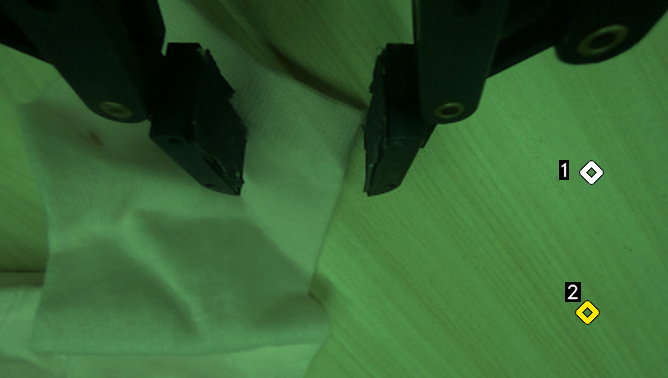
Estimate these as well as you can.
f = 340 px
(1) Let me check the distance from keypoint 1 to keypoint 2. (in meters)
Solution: 0.059 meters.
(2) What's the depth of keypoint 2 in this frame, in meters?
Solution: 0.135 meters.
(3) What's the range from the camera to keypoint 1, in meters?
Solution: 0.117 meters.
